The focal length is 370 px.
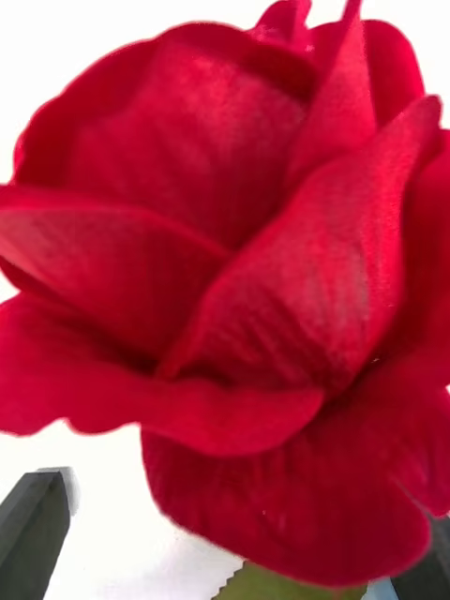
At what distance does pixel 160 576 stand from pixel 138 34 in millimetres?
157

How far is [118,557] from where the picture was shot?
0.113 m

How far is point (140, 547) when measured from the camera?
0.114 m

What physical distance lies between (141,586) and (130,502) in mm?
31

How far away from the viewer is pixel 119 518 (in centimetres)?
11.1

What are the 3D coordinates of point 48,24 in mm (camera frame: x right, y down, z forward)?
(-42, -66, 87)

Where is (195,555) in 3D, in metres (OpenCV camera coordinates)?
(-0.009, 0.083, 0.118)

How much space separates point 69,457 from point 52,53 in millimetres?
106

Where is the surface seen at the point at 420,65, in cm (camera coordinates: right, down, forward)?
(5.6, -6.7, 10.4)

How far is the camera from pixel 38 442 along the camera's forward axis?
0.103 meters

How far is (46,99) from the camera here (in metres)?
0.089

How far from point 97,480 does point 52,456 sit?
1.5cm

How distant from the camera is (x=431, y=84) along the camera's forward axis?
0.106m

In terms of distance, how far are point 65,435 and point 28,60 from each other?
0.320 ft

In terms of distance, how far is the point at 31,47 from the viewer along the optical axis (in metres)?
0.087

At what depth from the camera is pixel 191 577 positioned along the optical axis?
11.9cm

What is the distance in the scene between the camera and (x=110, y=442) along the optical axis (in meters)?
0.107

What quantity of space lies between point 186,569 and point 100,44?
6.08 inches

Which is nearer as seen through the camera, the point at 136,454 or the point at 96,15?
the point at 96,15
